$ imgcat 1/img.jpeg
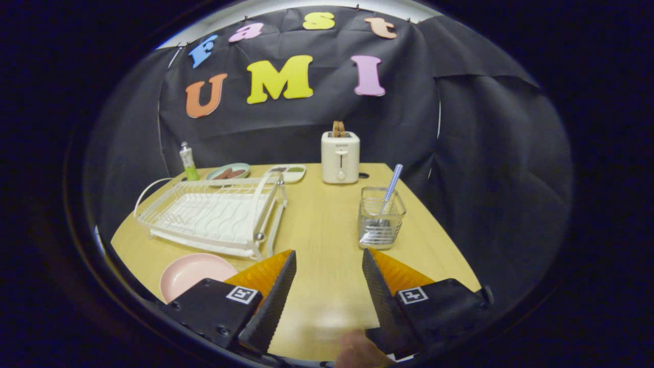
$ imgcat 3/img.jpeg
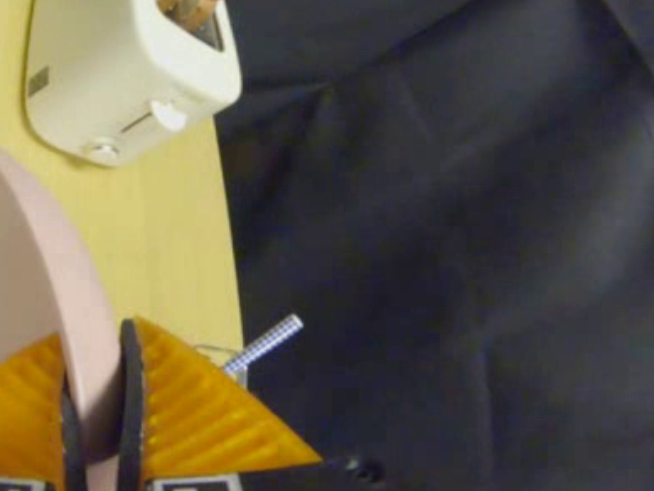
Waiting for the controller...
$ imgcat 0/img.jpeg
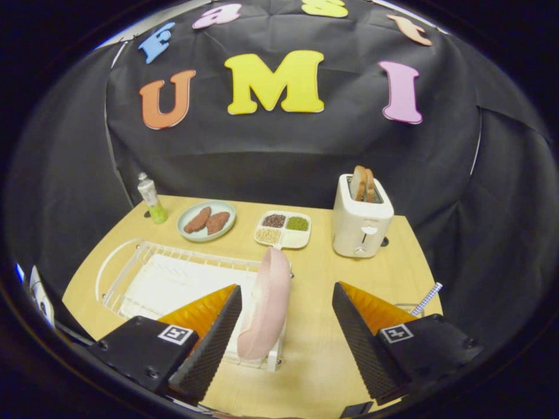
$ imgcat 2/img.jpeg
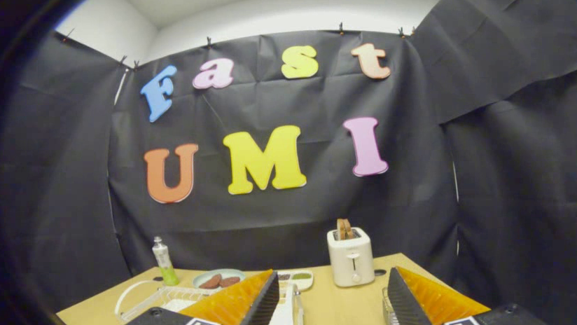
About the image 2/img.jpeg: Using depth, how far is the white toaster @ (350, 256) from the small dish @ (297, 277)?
roughly 21 centimetres
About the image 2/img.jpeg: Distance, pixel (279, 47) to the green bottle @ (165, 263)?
I get 126 centimetres.
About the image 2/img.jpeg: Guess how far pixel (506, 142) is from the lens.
51 centimetres.
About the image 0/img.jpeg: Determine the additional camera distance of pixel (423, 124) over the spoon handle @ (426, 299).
Pixel (423, 124) is farther by 27 centimetres.
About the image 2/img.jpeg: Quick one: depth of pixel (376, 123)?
96 centimetres.
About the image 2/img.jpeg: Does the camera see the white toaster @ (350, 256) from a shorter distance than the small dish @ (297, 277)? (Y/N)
Y
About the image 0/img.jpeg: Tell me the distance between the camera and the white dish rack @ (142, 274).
That's 38 centimetres.
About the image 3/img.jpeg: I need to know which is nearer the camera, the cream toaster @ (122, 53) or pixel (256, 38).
The cream toaster @ (122, 53), it seems.
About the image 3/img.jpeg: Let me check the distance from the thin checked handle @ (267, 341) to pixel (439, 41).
Somewhere around 74 centimetres.
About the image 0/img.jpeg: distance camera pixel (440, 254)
It's about 67 centimetres away.
